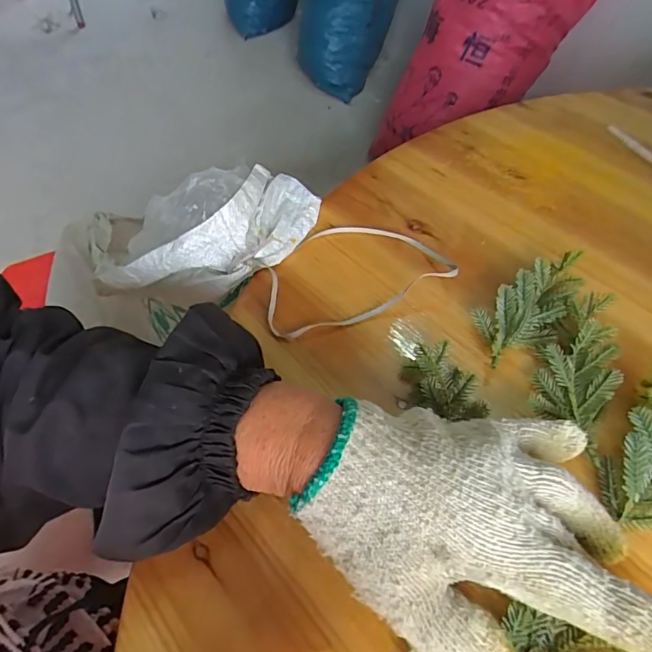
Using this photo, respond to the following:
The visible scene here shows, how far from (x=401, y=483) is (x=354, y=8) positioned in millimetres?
2517

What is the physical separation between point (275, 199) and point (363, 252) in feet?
0.29

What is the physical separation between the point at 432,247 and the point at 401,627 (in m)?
0.29

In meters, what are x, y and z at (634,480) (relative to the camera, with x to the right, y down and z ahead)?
(0.170, 0.085, 0.272)

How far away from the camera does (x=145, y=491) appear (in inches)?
8.45

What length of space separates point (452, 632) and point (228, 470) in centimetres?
11.9

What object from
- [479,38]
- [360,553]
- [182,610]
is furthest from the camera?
[479,38]

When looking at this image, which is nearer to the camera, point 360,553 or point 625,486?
point 360,553

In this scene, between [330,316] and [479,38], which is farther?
[479,38]

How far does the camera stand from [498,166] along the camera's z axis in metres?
0.50

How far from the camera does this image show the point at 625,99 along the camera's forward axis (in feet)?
1.91

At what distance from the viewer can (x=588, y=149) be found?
0.52 m

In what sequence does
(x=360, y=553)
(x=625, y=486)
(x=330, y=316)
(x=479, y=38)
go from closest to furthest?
(x=360, y=553)
(x=625, y=486)
(x=330, y=316)
(x=479, y=38)

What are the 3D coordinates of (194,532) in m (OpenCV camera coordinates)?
(-0.067, 0.105, 0.252)

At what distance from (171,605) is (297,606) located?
2.44 inches

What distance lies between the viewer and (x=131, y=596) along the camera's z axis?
24.5 centimetres

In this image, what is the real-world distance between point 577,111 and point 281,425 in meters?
0.55

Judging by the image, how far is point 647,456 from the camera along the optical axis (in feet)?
0.90

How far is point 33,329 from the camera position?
0.28 meters

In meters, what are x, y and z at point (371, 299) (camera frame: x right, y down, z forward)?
(0.035, -0.020, 0.376)

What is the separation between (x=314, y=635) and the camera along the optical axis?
234mm

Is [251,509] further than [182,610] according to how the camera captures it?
Yes

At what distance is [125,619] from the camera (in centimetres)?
23.9
